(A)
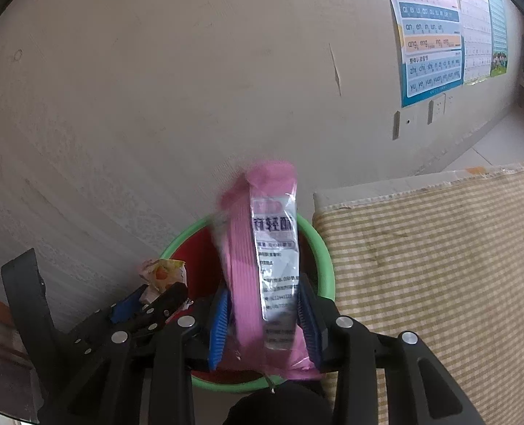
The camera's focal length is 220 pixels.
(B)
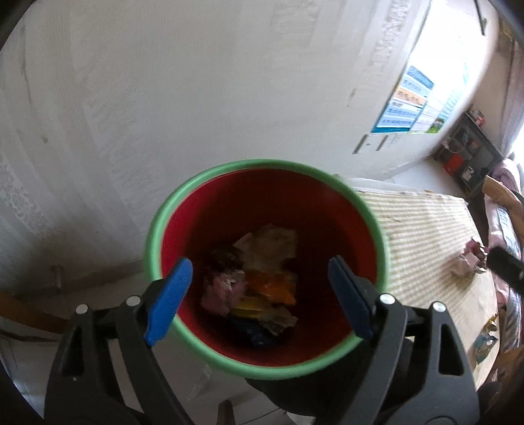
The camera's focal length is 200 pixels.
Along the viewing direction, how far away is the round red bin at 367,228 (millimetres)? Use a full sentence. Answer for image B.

The image puts the round red bin at 367,228 at a depth of 224 mm.

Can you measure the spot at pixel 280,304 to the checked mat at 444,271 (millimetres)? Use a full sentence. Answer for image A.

The estimated distance from the checked mat at 444,271 to the spot at pixel 280,304 is 215 mm.

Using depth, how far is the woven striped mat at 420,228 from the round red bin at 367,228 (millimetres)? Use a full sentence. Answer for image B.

The real-world distance between the woven striped mat at 420,228 and the round red bin at 367,228 is approximately 173 mm.

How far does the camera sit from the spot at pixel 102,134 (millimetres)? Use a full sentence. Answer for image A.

From where the picture was taken, the spot at pixel 102,134 is about 277 mm away.

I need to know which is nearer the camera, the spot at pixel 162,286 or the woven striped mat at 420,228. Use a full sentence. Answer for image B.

Of the spot at pixel 162,286 and the woven striped mat at 420,228, the shallower in depth is the spot at pixel 162,286.

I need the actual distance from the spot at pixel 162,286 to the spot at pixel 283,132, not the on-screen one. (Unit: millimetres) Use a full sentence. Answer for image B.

The direct distance between the spot at pixel 162,286 and the spot at pixel 283,132 works out to 398 mm.

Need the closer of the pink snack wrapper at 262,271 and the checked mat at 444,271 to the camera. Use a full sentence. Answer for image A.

Of the pink snack wrapper at 262,271 and the checked mat at 444,271, nearest the camera position is the pink snack wrapper.

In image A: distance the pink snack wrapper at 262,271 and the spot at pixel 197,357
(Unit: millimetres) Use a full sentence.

The distance of the pink snack wrapper at 262,271 from the spot at pixel 197,357 is about 50 mm.

